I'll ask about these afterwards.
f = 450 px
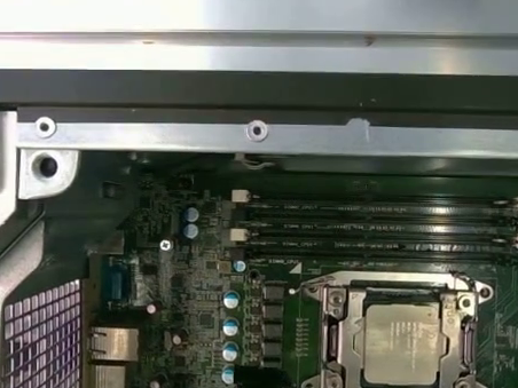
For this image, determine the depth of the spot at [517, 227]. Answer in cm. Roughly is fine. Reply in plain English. The depth is 24 centimetres.
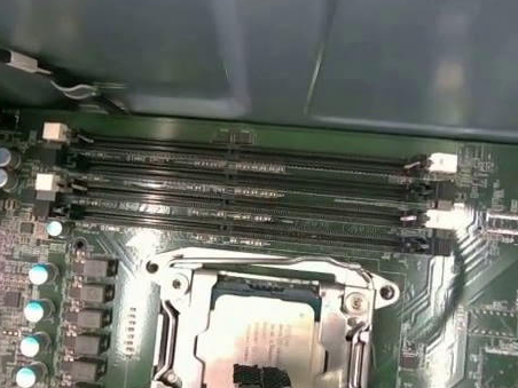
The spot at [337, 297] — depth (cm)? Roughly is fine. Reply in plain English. Roughly 18 centimetres.
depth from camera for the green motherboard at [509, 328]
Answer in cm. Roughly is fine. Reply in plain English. The camera is 18 centimetres from the green motherboard at [509, 328].
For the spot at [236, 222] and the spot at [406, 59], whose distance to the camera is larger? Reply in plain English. The spot at [236, 222], it's more distant.
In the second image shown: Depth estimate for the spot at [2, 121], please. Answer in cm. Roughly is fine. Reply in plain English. Its depth is about 19 centimetres.
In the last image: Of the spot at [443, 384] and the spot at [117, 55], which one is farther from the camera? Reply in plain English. I think the spot at [443, 384].
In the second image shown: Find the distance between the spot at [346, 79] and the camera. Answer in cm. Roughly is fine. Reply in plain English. It's 14 centimetres away.
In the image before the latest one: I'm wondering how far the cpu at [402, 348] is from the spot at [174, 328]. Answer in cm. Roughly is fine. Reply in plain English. My estimate is 13 centimetres.
